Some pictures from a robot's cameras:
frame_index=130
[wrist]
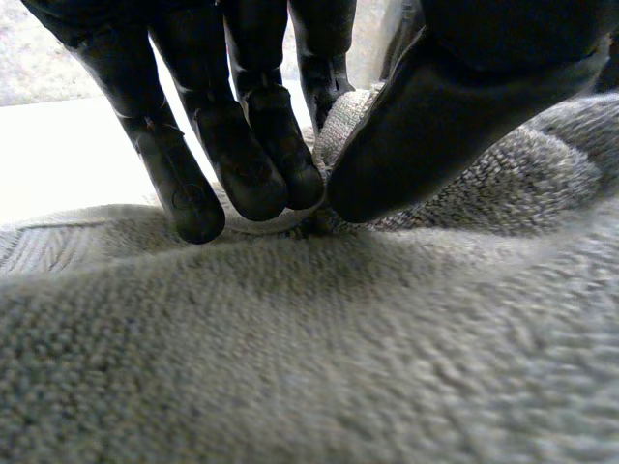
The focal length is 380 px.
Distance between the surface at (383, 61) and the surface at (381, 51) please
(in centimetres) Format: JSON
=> {"answer_cm": 3.6}
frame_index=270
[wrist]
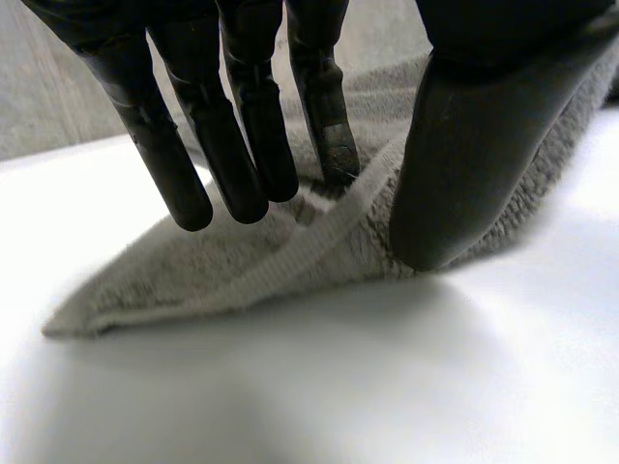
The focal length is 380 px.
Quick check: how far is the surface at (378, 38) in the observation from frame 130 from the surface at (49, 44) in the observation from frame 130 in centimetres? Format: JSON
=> {"answer_cm": 91.3}
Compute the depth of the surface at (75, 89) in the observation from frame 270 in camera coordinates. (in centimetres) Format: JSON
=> {"answer_cm": 54.6}
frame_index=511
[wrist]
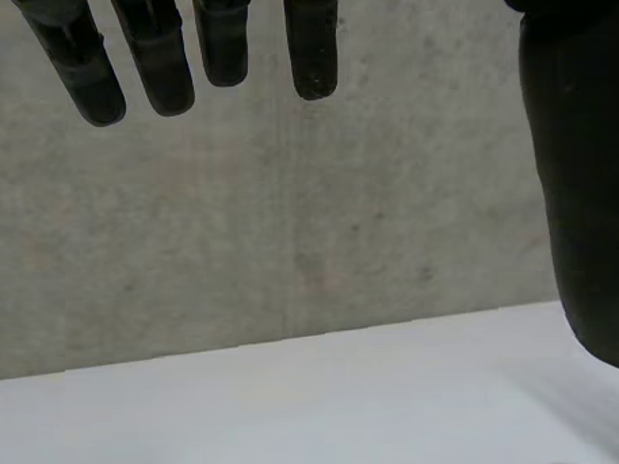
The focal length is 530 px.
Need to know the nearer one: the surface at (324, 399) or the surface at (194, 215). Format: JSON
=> {"answer": "surface at (324, 399)"}
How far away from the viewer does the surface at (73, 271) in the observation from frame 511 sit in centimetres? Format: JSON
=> {"answer_cm": 65.2}
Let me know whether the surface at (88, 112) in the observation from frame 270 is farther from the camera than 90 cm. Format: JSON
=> {"answer": false}
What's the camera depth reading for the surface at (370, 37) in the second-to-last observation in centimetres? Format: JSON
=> {"answer_cm": 92.1}
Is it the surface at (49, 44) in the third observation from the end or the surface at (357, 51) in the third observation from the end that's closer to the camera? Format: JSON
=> {"answer": "surface at (49, 44) in the third observation from the end"}
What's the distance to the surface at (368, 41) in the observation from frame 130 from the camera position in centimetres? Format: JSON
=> {"answer_cm": 109.8}
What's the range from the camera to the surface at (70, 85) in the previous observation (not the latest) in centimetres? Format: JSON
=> {"answer_cm": 54.0}
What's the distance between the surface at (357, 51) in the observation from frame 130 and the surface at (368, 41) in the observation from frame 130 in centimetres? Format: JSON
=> {"answer_cm": 5.9}
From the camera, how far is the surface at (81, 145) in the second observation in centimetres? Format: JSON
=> {"answer_cm": 56.0}
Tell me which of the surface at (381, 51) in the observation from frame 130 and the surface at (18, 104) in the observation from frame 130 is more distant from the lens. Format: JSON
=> {"answer": "surface at (381, 51) in the observation from frame 130"}
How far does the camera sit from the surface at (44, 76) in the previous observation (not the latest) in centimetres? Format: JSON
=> {"answer_cm": 51.9}
